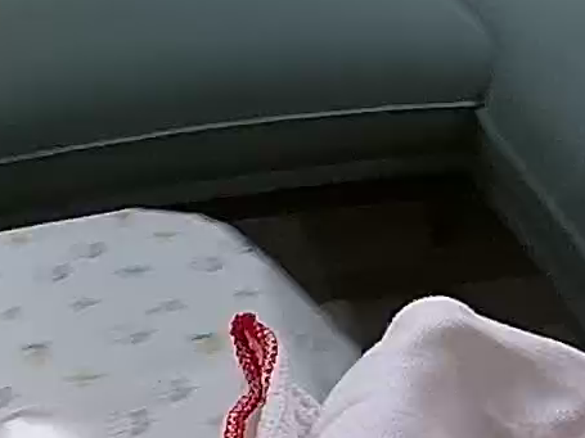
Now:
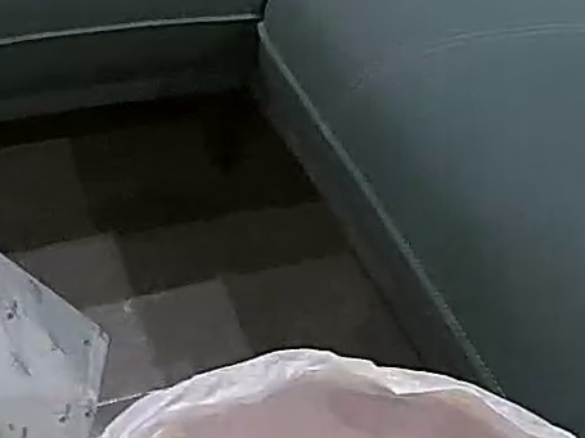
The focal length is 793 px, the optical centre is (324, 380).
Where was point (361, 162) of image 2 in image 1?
out of view
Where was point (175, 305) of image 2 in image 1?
hidden
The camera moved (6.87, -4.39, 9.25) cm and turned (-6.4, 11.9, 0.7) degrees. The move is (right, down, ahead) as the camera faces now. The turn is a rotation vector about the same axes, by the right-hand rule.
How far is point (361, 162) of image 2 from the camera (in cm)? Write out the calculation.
In image 1: out of view, so can't triangulate
Estimated depth: about 69.5 cm
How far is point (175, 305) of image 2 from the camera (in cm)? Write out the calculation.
In image 1: hidden, so can't triangulate
Estimated depth: about 95.3 cm
